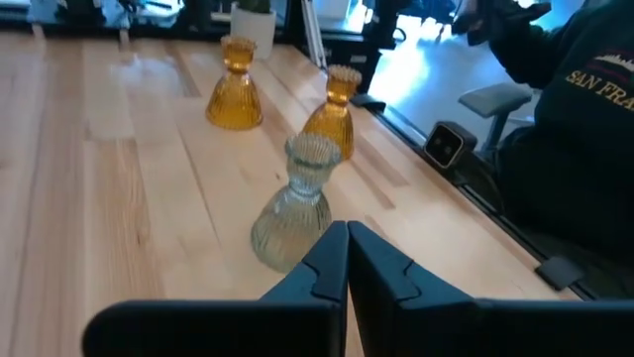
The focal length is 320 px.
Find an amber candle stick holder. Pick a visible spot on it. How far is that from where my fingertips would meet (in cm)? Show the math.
Where the fingertips would meet: pixel (349, 238), depth ≈ 11.0 cm
Amber candle stick holder: pixel (234, 110), depth ≈ 38.5 cm
Forward = object depth - fingertip depth = 38.5 - 11.0 = 27.5 cm
Right of the fingertips ≈ -11.2 cm
Down from the fingertips ≈ -10.5 cm
Distance = sqrt(forward^2 + right^2 + down^2) = sqrt(27.5^2 + (-11.2)^2 + (-10.5)^2) = 31.5 cm
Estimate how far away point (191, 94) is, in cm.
43.9
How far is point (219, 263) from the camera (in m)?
0.24
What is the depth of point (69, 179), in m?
0.28
